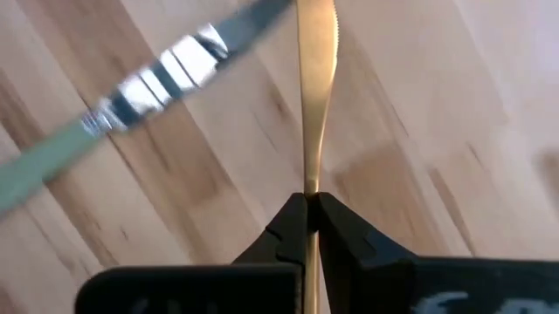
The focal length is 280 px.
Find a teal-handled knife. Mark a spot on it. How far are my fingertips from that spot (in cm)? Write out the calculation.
Where the fingertips would meet: pixel (311, 205), depth ~ 10.9 cm
Teal-handled knife: pixel (189, 64), depth ~ 13.8 cm
Forward = object depth - fingertip depth = 13.8 - 10.9 = 2.9 cm
Right of the fingertips ~ -5.7 cm
Down from the fingertips ~ -6.4 cm
Distance = sqrt(forward**2 + right**2 + down**2) = sqrt(2.9**2 + (-5.7)**2 + (-6.4)**2) = 9.0 cm
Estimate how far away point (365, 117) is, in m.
0.141
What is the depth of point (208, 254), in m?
0.154
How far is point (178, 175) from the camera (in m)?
0.147
